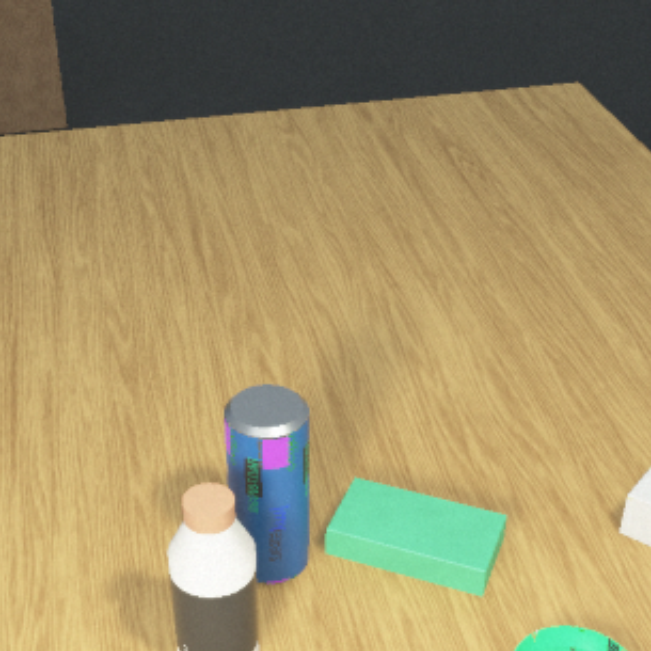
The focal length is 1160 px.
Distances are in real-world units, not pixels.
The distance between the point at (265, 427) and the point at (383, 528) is 137 millimeters.
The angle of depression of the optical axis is 33 deg.
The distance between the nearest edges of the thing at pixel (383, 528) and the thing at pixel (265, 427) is 12 millimeters.
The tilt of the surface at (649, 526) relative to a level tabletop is 90 deg.
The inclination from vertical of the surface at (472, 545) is 90 deg.
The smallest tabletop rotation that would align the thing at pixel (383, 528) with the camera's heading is 70 deg.
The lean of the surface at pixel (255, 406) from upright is 90 deg.
